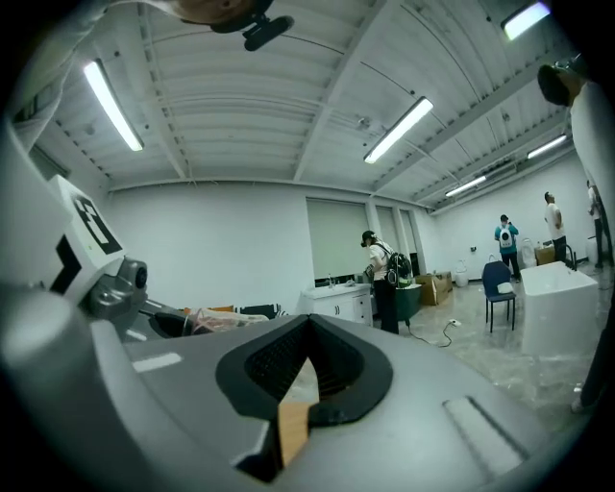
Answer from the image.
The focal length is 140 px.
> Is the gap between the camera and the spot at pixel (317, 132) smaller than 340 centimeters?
yes
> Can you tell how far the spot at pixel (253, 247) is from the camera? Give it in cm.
~211 centimeters
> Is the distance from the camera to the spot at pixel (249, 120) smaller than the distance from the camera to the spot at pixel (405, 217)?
yes
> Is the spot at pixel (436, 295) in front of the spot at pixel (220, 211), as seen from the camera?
no
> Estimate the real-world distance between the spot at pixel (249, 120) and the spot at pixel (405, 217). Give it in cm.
~421 centimeters
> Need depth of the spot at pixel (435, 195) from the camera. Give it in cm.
~330 centimeters
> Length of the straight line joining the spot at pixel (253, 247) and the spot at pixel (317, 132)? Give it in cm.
~178 centimeters
